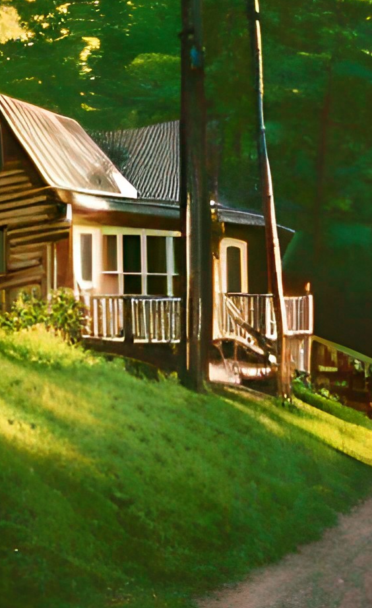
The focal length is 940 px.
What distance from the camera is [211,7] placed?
26516 millimetres

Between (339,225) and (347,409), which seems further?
(339,225)

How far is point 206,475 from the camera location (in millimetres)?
13989

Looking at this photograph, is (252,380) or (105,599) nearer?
(105,599)

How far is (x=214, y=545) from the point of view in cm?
1221

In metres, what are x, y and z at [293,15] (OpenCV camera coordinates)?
(3.92, -10.48, 33.98)

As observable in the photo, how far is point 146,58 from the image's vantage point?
99.7ft

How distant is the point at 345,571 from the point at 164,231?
42.6 ft

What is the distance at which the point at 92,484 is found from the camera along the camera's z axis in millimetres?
11925

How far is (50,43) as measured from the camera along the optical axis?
29069 mm

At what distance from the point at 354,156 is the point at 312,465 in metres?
21.8

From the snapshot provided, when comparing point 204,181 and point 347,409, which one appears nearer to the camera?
point 204,181

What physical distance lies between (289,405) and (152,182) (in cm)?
719

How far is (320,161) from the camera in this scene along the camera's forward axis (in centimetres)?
3597

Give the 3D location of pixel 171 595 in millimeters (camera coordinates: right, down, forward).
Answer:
(-161, 3283, 10659)

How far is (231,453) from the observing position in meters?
15.6

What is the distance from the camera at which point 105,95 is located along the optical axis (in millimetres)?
31041

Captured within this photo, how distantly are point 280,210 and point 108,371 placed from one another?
765 inches

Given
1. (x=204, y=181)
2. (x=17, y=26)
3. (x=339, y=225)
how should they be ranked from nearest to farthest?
(x=204, y=181) < (x=17, y=26) < (x=339, y=225)

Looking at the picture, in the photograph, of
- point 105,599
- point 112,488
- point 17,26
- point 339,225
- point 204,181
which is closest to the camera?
point 105,599

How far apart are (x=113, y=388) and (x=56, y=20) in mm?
16909

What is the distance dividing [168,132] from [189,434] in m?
13.5

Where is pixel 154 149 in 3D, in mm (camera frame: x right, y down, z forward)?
(-874, -4316, 26110)
